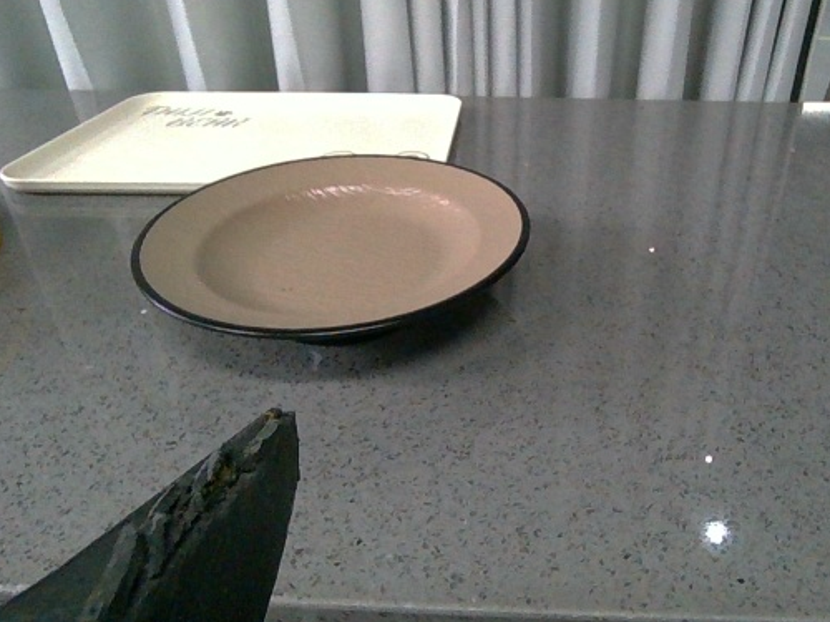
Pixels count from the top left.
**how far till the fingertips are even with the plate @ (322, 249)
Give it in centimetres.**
29.8 cm

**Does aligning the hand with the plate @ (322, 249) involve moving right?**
no

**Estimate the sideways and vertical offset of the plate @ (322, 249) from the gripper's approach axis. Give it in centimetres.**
12.0 cm to the left / 12.3 cm down

